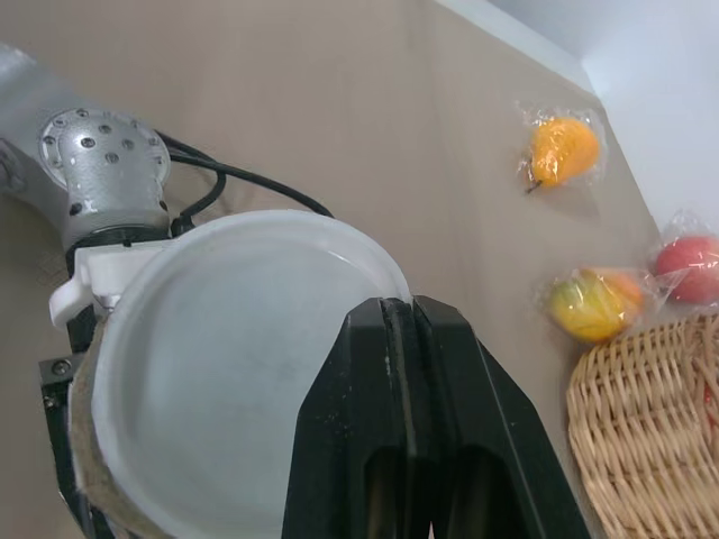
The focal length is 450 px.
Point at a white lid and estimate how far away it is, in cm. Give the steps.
Pixel: (220, 336)
Opposite edges: (146, 514), (311, 213)
Span in the image = √((311 - 146)² + (514 - 213)²) = 343 px
Physical span ≈ 7.1 cm
Distance = focal length · physical span / span in the image = 450 · 7.1 / 343 = 9.3 cm
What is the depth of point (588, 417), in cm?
33.0
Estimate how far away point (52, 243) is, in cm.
23.8
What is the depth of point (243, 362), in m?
0.10
